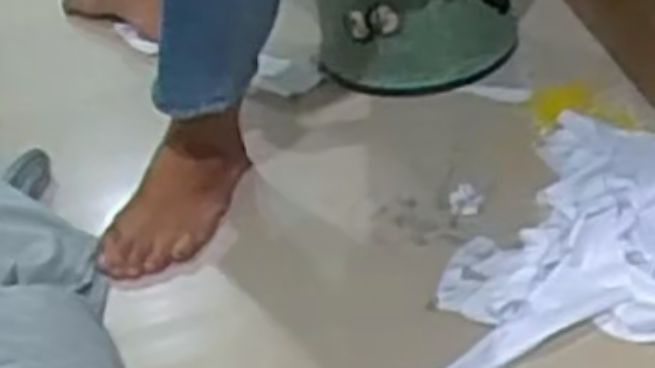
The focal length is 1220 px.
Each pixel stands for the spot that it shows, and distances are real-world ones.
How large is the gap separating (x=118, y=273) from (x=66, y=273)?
0.223ft

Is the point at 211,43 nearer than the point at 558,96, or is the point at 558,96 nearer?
the point at 211,43

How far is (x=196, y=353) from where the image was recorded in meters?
1.118

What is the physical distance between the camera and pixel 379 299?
118.7 cm

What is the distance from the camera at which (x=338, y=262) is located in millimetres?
1223

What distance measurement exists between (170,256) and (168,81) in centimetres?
20.6

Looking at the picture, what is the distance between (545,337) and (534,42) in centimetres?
48.5

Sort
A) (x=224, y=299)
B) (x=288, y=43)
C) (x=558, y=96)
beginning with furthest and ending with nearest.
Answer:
(x=288, y=43) > (x=558, y=96) > (x=224, y=299)

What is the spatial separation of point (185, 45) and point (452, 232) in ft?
1.096

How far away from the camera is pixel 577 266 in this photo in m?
1.136

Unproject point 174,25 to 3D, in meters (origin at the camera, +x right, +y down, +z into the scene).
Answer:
(-0.135, -0.140, 1.090)

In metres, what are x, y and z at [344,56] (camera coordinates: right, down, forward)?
(0.020, -0.148, 1.430)

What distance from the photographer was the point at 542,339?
1.074 meters

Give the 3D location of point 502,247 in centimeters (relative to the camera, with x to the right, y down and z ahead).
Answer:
(17.1, 6.2, 118.1)

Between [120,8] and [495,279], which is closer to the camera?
[495,279]

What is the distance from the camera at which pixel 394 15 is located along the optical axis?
1.368m

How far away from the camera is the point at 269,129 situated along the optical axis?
1433mm

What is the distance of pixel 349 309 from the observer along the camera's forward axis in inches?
46.55

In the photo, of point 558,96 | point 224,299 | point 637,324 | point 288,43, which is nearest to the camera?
point 637,324

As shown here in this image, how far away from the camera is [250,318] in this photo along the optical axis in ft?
3.830

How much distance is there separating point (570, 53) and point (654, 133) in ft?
0.633

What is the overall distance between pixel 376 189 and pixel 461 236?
119mm
